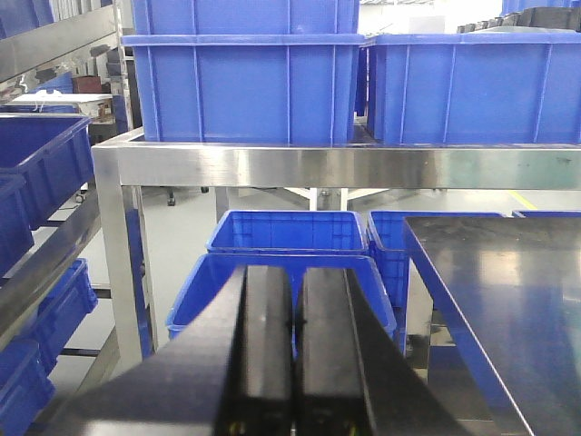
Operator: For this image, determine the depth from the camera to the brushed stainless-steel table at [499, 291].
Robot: 457 mm.
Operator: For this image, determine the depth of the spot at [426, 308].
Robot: 629 mm.
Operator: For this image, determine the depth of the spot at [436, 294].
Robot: 480 mm.
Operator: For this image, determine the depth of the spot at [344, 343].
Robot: 85 mm.
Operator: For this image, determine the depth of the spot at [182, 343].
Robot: 82 mm.
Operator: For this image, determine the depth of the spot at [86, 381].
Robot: 1196 mm.
